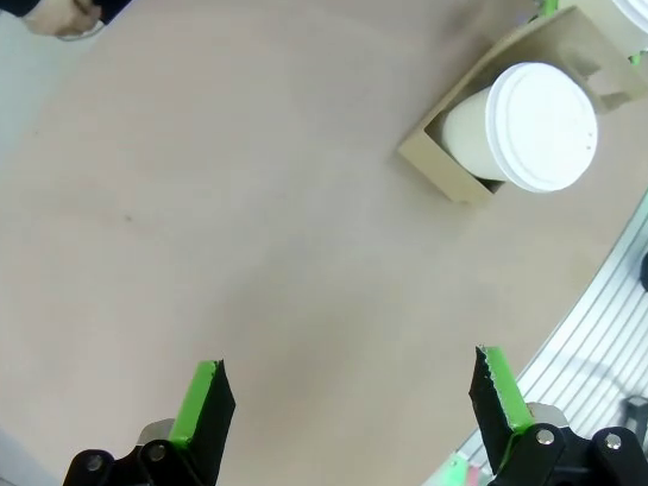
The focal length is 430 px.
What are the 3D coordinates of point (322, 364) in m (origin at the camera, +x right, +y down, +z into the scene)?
(-0.002, 0.122, 0.422)

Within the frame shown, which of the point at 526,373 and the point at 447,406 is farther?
the point at 526,373

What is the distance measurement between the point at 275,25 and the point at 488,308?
374 millimetres

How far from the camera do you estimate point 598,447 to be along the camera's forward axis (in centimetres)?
7.8

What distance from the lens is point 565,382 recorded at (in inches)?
23.36

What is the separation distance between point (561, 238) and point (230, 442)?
16.97 inches

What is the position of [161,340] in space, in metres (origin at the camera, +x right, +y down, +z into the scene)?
(-0.165, 0.097, 0.408)

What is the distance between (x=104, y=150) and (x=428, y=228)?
1.125 feet

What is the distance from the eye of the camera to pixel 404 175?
1.389 ft

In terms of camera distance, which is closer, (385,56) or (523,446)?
(523,446)

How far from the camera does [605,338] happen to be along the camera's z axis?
1.964ft

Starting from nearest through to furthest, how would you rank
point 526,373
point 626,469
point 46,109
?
point 626,469 → point 46,109 → point 526,373

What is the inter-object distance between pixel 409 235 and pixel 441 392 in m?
0.173

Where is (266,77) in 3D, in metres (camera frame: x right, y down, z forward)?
(-0.058, -0.166, 0.410)

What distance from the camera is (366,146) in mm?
420

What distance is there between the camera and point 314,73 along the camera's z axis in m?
0.413

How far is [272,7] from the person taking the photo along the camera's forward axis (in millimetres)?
407

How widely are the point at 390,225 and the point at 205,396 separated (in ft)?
1.077

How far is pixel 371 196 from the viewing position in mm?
421

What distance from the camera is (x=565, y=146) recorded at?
255 mm

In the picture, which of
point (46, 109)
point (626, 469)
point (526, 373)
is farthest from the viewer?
point (526, 373)

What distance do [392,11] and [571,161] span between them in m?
0.270

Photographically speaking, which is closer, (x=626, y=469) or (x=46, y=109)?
(x=626, y=469)
